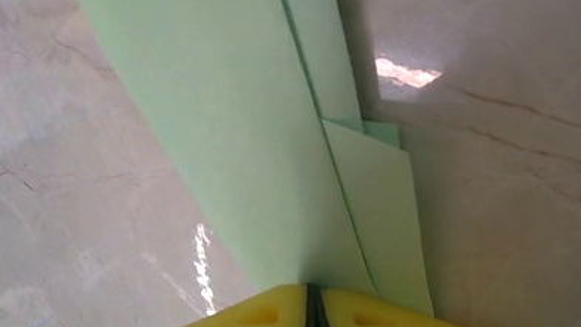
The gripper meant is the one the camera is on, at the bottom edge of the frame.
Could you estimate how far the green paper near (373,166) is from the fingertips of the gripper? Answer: approximately 3.3 cm
